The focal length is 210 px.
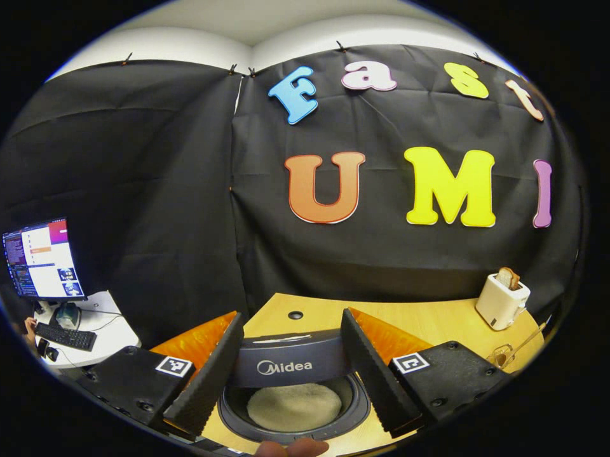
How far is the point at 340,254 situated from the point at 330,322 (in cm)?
26.2

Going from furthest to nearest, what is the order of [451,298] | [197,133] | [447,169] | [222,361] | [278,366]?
[197,133] > [451,298] > [447,169] > [278,366] > [222,361]

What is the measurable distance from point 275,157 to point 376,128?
0.41 m

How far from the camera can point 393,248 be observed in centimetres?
60.9

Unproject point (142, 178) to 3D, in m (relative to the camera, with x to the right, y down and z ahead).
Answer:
(-0.602, -0.218, 0.547)

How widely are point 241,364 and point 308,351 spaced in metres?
0.05

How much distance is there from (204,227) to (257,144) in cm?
46.2

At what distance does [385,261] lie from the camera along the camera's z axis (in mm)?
623

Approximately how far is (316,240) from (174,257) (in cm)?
58.2

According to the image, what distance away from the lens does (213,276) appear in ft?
2.71

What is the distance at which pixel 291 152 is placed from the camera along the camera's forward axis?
2.416 ft

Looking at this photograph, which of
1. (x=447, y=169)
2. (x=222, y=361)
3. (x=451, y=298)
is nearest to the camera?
(x=222, y=361)

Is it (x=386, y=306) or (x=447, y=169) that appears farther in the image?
(x=386, y=306)

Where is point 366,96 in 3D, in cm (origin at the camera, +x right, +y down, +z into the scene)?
(22.5, -53.0, 54.4)

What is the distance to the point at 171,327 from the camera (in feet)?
2.24

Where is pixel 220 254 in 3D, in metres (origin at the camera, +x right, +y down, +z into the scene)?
(-0.379, 0.132, 0.847)

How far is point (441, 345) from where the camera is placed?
67 mm

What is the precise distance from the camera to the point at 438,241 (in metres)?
0.54

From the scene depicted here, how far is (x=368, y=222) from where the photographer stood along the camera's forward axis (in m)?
0.64

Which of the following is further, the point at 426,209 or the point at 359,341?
the point at 426,209

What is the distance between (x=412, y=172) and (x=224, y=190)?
74.5 cm

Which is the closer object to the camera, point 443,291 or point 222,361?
point 222,361

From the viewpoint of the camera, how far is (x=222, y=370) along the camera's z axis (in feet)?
0.26
